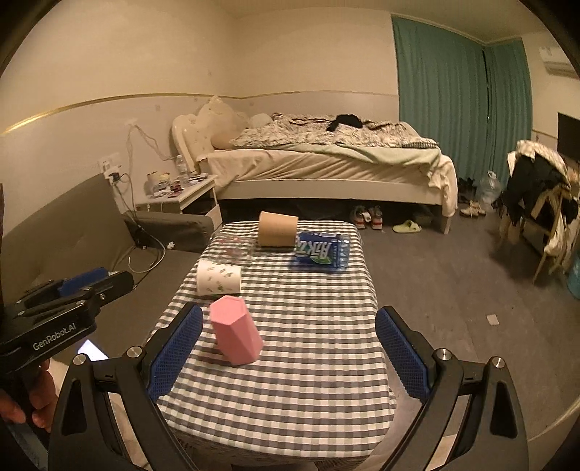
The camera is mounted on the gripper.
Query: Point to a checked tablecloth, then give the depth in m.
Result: <312, 370>, 0.28 m
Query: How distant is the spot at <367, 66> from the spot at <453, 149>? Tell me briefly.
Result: Best guess: 1.64 m.
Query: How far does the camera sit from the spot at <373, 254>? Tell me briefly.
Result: 1.34 m from the camera.
